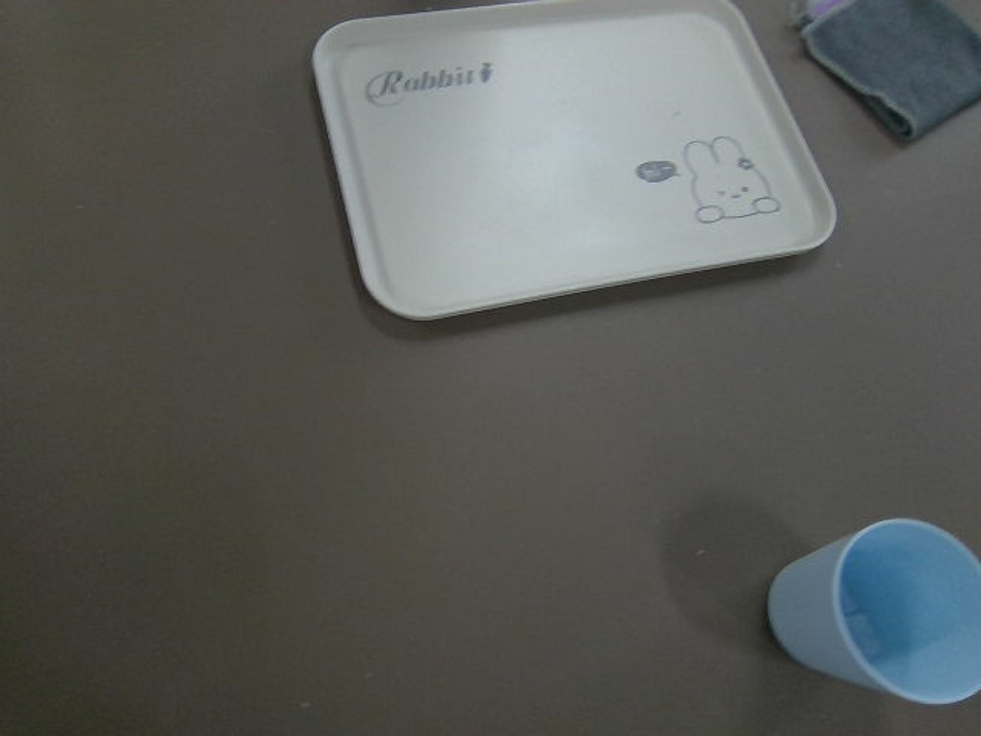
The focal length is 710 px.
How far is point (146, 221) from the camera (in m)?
0.418
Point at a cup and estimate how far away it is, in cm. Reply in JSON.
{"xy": [877, 609], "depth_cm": 36.4}
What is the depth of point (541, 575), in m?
0.372
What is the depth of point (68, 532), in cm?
35.4
